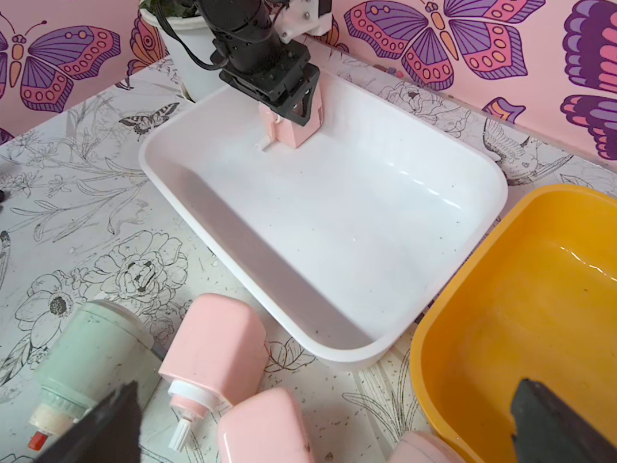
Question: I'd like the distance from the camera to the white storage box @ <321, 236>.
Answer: around 43.4 centimetres

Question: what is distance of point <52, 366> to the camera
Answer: around 29.3 centimetres

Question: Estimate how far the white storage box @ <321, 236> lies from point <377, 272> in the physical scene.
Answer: around 7.4 centimetres

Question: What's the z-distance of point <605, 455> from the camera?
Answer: around 7.2 centimetres

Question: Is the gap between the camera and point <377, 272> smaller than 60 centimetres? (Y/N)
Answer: Y

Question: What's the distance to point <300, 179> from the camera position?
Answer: around 48.4 centimetres

